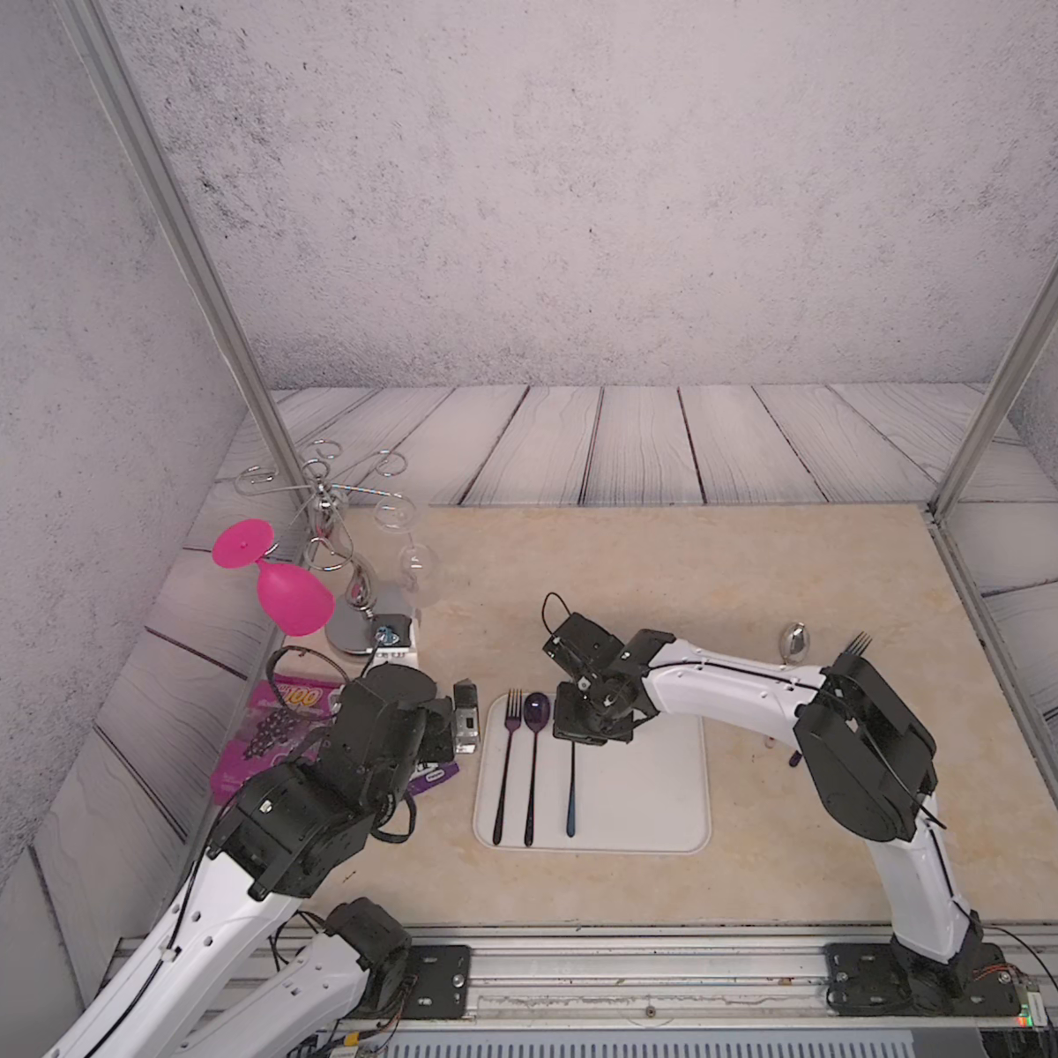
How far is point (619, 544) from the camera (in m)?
1.19
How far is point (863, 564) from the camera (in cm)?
115.4
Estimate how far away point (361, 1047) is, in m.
0.69
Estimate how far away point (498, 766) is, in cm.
91.0
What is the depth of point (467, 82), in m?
0.77
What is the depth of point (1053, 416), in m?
0.98
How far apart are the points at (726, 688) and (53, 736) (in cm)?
67.3
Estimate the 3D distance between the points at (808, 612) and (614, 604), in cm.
31.8
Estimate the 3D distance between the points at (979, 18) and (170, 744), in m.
1.28
